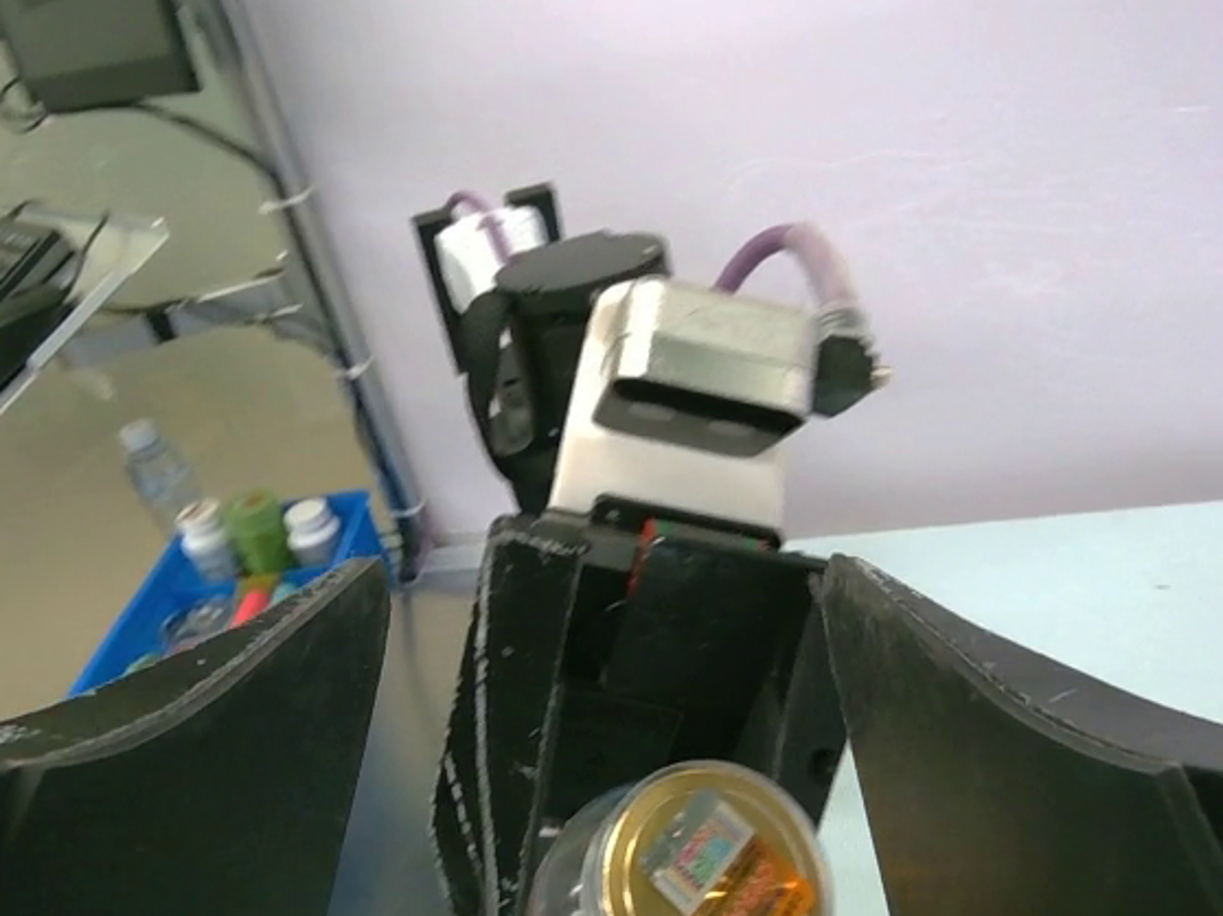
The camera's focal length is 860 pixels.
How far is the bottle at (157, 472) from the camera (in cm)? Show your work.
Actual span: about 5.4 cm
Edge pixels: (136, 487), (181, 457)
Apparent span = sqrt((181 - 136)^2 + (487 - 457)^2) = 54 px
Distance = focal length * actual span / apparent span = 860 * 5.4 / 54 = 86.0 cm
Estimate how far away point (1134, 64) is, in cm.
62.8
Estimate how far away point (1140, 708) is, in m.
0.08
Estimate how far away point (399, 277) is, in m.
0.76
